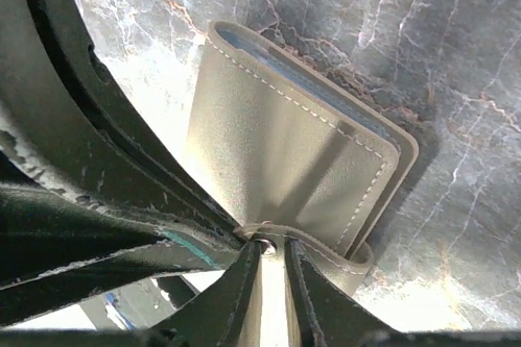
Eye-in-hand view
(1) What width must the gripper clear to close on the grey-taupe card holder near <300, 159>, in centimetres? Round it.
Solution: 7 cm.
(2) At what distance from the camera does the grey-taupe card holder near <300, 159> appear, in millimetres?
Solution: 131 mm.
